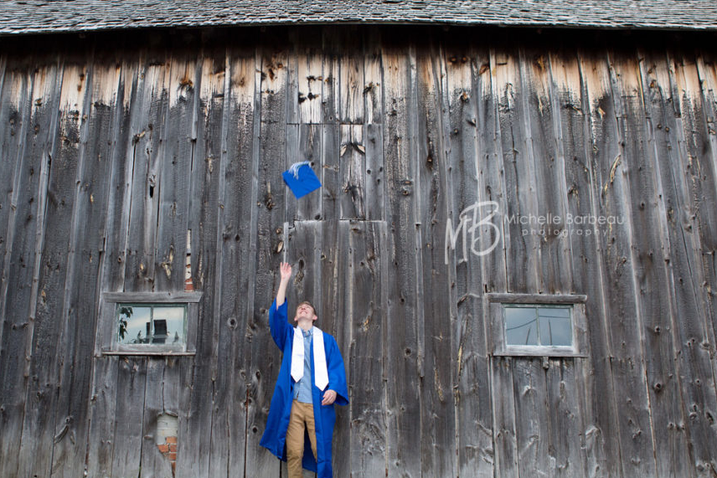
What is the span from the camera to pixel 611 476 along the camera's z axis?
549 cm

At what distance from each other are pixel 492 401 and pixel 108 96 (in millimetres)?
5106

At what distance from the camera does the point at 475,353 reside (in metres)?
5.73

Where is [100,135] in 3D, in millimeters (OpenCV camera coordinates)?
(-2764, -1110, 6208)

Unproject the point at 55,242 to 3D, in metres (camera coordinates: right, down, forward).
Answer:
(-3.08, 0.03, 5.88)

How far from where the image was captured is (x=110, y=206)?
5990mm

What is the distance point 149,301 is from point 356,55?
136 inches

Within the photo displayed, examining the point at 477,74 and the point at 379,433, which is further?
the point at 477,74

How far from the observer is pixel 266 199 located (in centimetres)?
605

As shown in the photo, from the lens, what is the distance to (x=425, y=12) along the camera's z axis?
6.26m

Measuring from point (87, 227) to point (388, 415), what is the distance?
3.56 metres

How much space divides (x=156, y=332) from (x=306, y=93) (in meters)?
2.98

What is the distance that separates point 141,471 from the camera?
535 centimetres

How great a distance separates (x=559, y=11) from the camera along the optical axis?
6530 millimetres

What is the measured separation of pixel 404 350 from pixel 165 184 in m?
2.98

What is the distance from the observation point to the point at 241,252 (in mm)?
5887

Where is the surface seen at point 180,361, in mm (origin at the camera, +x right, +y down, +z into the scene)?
(-1722, 1182, 5613)

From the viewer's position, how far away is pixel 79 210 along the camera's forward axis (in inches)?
235

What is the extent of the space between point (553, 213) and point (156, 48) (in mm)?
4655

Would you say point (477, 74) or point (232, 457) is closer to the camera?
point (232, 457)
